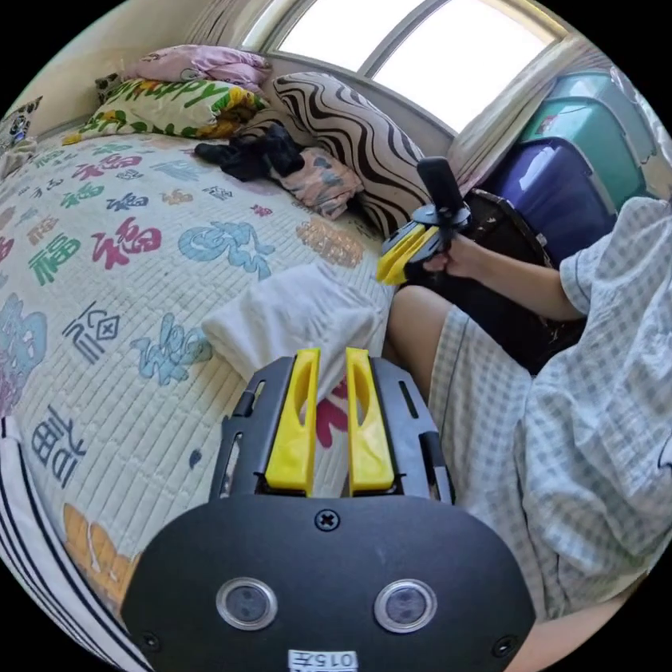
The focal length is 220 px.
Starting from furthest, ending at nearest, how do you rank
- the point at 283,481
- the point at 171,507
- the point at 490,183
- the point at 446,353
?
the point at 490,183 > the point at 446,353 > the point at 171,507 > the point at 283,481

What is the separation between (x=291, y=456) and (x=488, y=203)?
2.838 feet

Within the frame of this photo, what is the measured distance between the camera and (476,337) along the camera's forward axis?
36.3cm

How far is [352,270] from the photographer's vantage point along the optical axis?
0.469 meters

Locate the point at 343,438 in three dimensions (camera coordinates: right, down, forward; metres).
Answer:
(0.009, 0.124, 0.256)

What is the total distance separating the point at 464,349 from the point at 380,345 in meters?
0.150

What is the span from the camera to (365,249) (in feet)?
1.880

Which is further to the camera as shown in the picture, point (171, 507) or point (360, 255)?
point (360, 255)

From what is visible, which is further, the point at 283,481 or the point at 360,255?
the point at 360,255

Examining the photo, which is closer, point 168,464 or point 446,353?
point 168,464

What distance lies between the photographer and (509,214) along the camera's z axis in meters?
0.484

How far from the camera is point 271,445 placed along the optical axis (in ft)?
0.227

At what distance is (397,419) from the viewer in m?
0.079

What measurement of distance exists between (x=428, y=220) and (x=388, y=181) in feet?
1.338

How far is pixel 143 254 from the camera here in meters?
0.239

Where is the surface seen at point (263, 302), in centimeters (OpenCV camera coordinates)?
(-8.0, -3.7, 24.0)

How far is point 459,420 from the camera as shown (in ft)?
0.975

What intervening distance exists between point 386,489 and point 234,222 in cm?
46.6

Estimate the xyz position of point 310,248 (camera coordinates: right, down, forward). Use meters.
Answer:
(-0.051, -0.180, 0.444)

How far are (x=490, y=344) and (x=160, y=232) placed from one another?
23.39 inches

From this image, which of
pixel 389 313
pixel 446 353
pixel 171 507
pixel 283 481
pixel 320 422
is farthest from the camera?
pixel 389 313

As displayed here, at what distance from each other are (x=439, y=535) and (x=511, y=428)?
31.5 centimetres

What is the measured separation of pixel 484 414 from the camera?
27.9 cm
